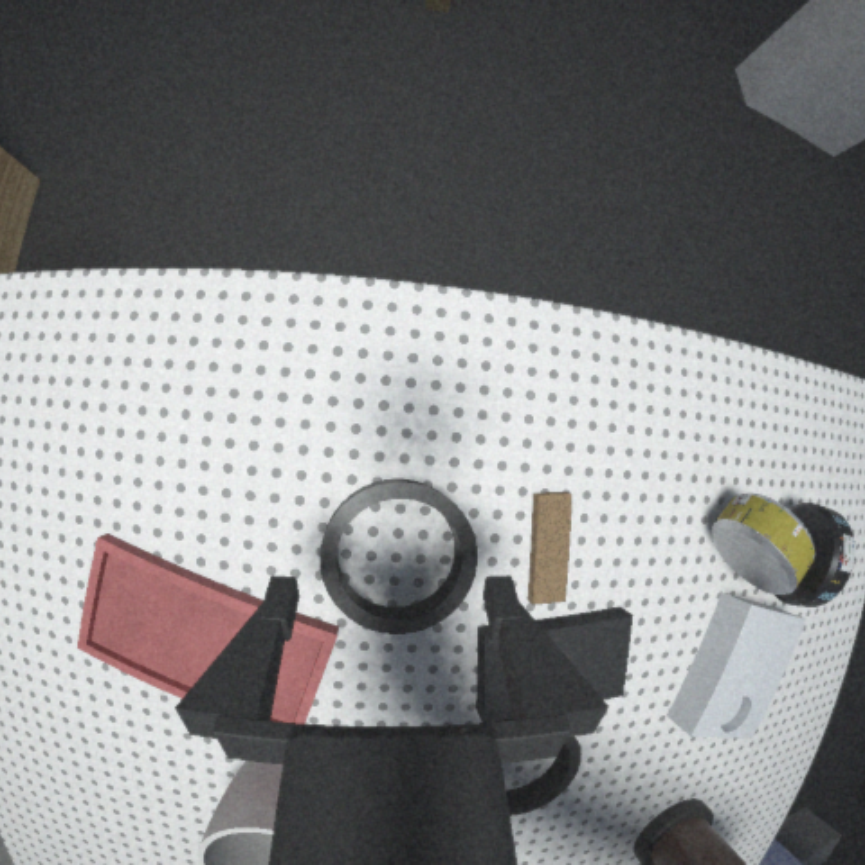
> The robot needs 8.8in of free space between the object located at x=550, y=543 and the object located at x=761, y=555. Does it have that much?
No
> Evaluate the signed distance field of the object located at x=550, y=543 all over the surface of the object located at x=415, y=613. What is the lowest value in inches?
~1.7in
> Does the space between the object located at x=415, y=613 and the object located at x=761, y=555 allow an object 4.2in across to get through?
Yes
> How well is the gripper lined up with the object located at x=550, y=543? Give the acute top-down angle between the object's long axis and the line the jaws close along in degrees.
~89 degrees
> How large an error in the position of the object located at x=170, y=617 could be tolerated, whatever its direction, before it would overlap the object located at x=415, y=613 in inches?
~0.6in
